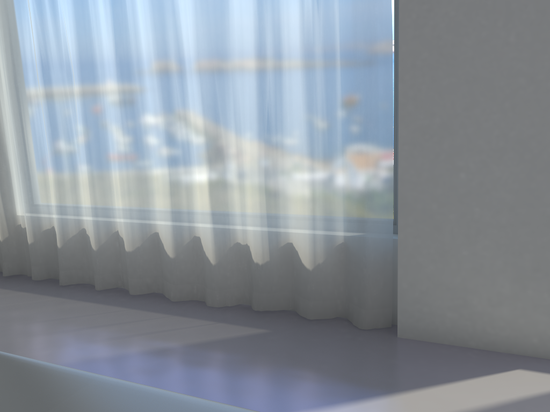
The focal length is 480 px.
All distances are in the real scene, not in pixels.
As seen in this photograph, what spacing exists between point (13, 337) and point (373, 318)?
2.04 meters

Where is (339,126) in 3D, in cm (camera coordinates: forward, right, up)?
(257, 35, 43)

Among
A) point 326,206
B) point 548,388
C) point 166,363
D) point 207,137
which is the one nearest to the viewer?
point 548,388

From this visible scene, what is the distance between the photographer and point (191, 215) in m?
3.05

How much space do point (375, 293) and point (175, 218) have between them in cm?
133

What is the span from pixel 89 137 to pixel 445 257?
2368 millimetres

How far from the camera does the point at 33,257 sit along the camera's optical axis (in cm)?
363

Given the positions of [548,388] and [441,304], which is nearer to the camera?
[548,388]

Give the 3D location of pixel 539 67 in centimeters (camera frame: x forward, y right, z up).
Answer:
(205, 114, 60)

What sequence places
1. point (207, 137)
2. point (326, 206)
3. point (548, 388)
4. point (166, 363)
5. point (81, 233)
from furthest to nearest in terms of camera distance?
point (81, 233) > point (207, 137) > point (326, 206) > point (166, 363) > point (548, 388)

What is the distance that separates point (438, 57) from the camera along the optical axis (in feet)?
7.22

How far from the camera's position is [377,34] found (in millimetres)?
2344

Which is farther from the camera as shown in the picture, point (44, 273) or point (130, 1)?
point (44, 273)

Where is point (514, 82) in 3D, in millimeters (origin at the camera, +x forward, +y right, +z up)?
(2095, 1052, 542)

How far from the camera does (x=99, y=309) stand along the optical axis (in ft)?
10.1

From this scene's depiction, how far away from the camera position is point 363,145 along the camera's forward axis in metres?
2.46

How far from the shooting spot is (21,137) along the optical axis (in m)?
3.47

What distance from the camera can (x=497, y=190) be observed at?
7.23 feet

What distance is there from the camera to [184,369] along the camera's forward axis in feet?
7.54

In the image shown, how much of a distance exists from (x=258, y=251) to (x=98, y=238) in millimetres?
1249

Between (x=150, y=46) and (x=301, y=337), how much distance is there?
1920 millimetres

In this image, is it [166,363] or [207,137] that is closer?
[166,363]

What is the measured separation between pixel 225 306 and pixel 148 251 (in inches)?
26.1
